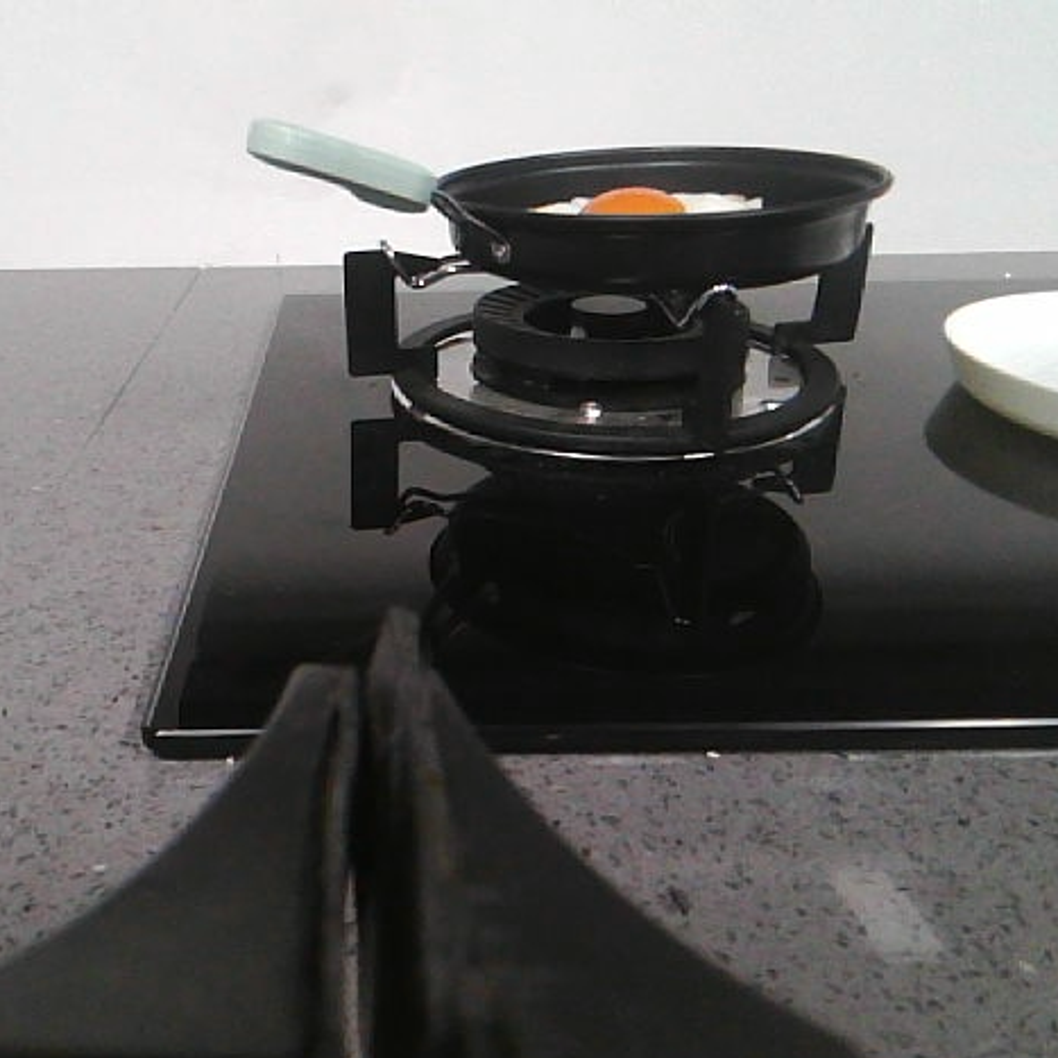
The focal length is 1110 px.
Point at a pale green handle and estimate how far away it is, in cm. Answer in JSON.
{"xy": [336, 159], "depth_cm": 34.9}
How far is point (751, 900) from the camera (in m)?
0.21
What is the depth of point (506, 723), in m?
0.26
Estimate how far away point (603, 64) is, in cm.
66.8
